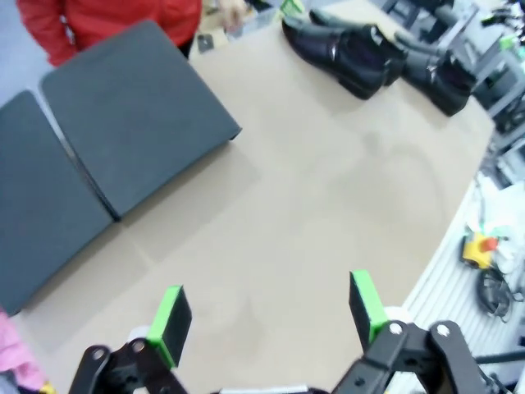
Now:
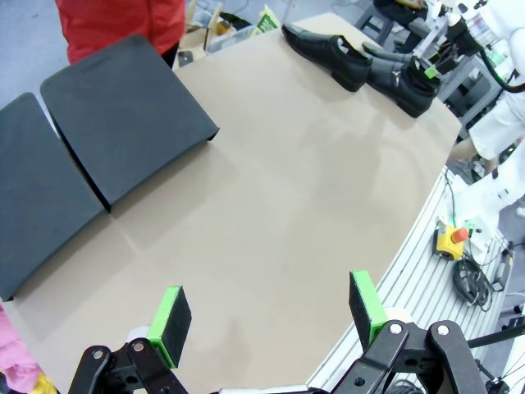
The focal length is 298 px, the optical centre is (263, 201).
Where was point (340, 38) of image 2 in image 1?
[373, 26]
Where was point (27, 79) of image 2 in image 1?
[41, 63]
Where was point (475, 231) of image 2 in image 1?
[503, 238]
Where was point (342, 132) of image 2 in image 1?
[374, 131]
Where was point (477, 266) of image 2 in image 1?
[500, 275]
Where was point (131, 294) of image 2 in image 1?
[143, 311]
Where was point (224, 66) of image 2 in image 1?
[246, 54]
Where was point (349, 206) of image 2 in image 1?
[380, 215]
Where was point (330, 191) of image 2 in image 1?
[361, 198]
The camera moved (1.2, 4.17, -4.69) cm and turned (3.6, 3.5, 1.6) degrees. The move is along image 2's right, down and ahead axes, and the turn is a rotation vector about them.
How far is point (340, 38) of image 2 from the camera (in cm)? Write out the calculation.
Match in image 1: (373, 26)
Lens distortion: too large to triangulate
Depth by eye ≈ 64.8 cm
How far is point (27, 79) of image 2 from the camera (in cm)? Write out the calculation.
Match in image 1: (41, 63)
Lens distortion: too large to triangulate
Depth by eye ≈ 144.7 cm
